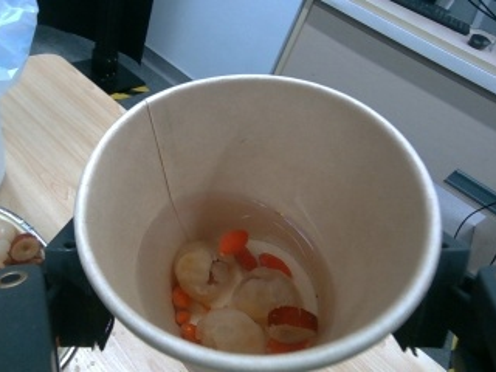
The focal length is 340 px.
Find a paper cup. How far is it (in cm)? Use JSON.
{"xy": [259, 154], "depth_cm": 11.5}
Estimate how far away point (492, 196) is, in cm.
112.4
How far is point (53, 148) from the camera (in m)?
0.463
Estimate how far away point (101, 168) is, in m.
0.080
